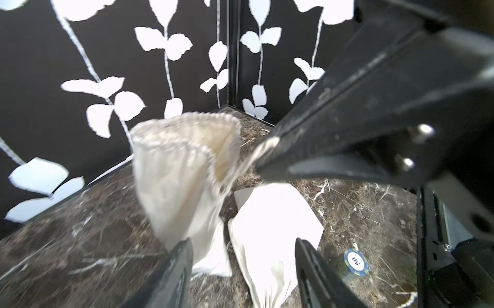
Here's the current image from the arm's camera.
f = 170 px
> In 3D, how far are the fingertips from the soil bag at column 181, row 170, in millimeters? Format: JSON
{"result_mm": 105}
